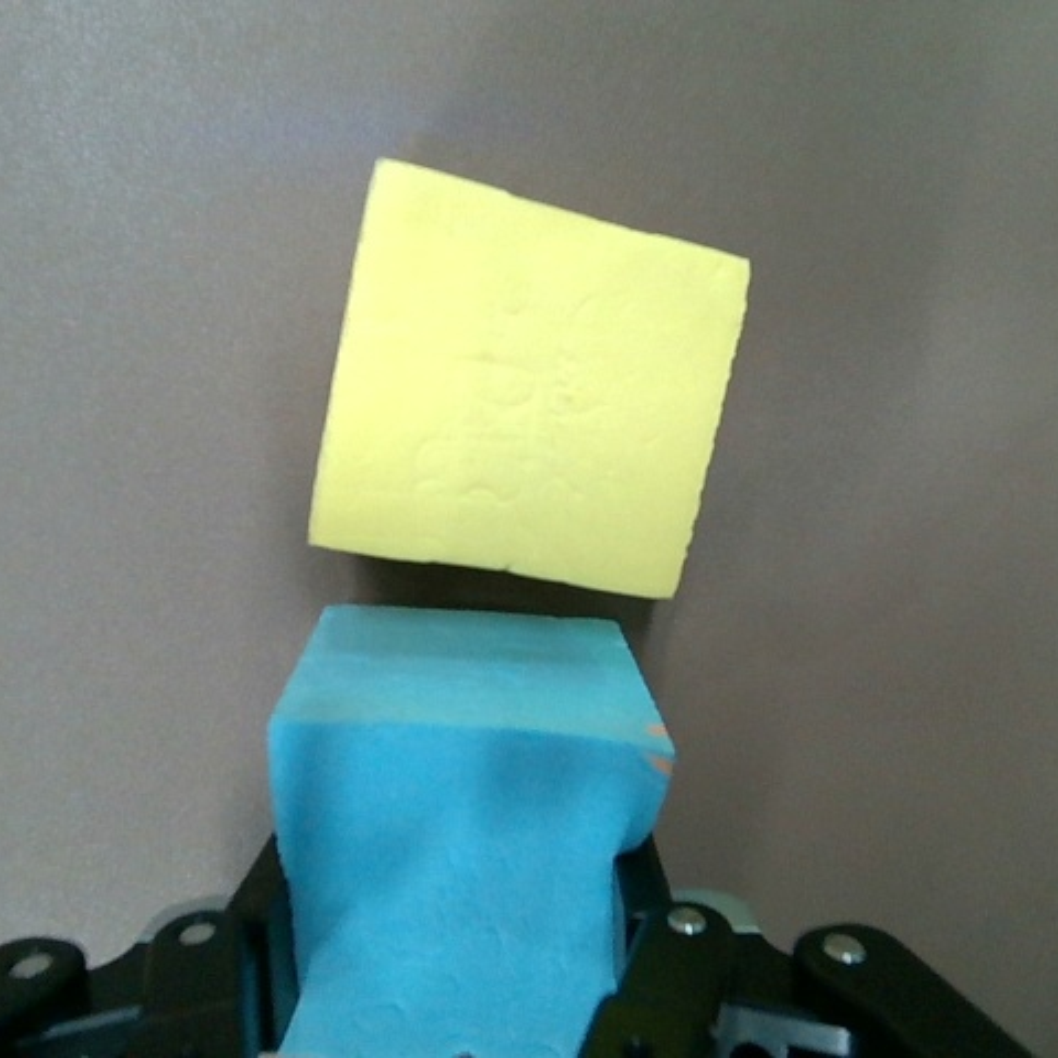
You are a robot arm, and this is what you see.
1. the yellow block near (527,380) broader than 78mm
Nope
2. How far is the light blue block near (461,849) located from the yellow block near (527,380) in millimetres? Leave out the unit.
72
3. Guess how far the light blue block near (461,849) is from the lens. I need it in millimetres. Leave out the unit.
128
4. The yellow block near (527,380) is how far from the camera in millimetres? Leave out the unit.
133
